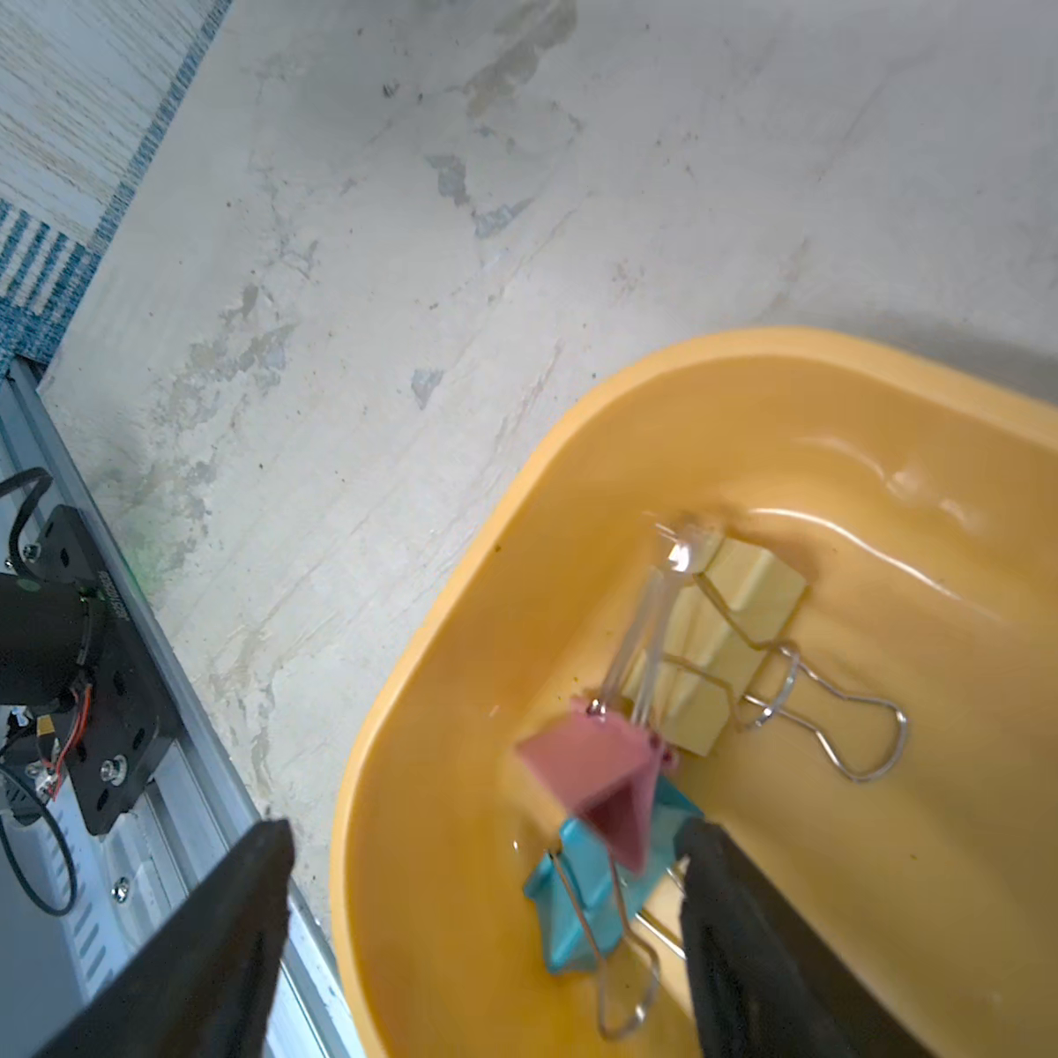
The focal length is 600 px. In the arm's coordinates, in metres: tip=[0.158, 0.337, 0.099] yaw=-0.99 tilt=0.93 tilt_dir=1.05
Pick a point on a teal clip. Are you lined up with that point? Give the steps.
Teal clip: at (562, 924)
Going straight down, the gripper lands at: (612, 827)
Offset right in the picture ≈ -0.020 m
Offset up in the picture ≈ -0.023 m
Picture right, in the arm's axes = (cos(yaw), sin(yaw)) = (cos(-0.99), sin(-0.99)) = (0.549, -0.836)
Picture up, in the arm's axes = (-sin(yaw), cos(yaw)) = (0.836, 0.549)
Move = offset right × picture right + offset up × picture up = -0.020 × (0.549, -0.836) + (-0.023) × (0.836, 0.549) = (-0.030, 0.004) m
Goal = tip + move = (0.158, 0.337) + (-0.030, 0.004) = (0.128, 0.341) m
Length of the move = √((-0.030)² + 0.004²) = 0.030 m
Lined up (within 0.02 m)? 0.030 ≥ 0.02, so no
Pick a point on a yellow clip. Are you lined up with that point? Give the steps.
Yellow clip: at (741, 622)
Going straight down, the gripper lands at: (612, 827)
Offset right in the picture ≈ 0.032 m
Offset up in the picture ≈ 0.045 m
Picture right, in the arm's axes = (cos(yaw), sin(yaw)) = (cos(-0.99), sin(-0.99)) = (0.549, -0.836)
Picture up, in the arm's axes = (-sin(yaw), cos(yaw)) = (0.836, 0.549)
Move = offset right × picture right + offset up × picture up = 0.032 × (0.549, -0.836) + 0.045 × (0.836, 0.549) = (0.055, -0.002) m
Goal = tip + move = (0.158, 0.337) + (0.055, -0.002) = (0.213, 0.335) m
Length of the move = √(0.055² + (-0.002)²) = 0.055 m
Lined up (within 0.02 m)? 0.055 ≥ 0.02, so no
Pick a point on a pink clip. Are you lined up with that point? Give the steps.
Pink clip: at (592, 765)
Going straight down, the gripper lands at: (612, 827)
Offset right in the picture ≈ -0.005 m
Offset up in the picture ≈ 0.013 m
Picture right, in the arm's axes = (cos(yaw), sin(yaw)) = (cos(-0.99), sin(-0.99)) = (0.549, -0.836)
Picture up, in the arm's axes = (-sin(yaw), cos(yaw)) = (0.836, 0.549)
Move = offset right × picture right + offset up × picture up = -0.005 × (0.549, -0.836) + 0.013 × (0.836, 0.549) = (0.008, 0.011) m
Goal = tip + move = (0.158, 0.337) + (0.008, 0.011) = (0.166, 0.348) m
Length of the move = √(0.008² + 0.011²) = 0.014 m
Lined up (within 0.02 m)? 0.014 < 0.02, so yes
